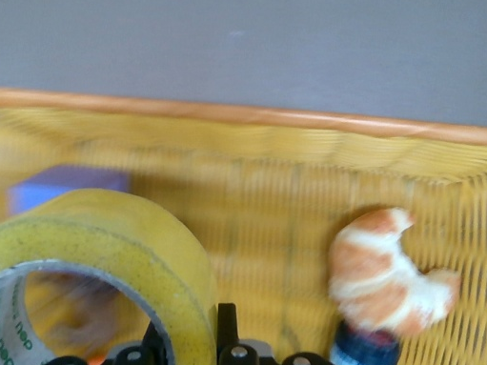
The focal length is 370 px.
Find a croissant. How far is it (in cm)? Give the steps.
Pixel: (385, 273)
Endpoints: (345, 228), (427, 327)
Span in pixels = √((427 - 345)² + (327 - 228)²) = 129 px
Real span ≈ 8.9 cm
Depth = focal length · real span / span in pixels = 370 · 8.9 / 129 = 25.5 cm
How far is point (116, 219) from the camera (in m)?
0.118
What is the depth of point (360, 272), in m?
0.257
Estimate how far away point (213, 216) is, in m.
0.304
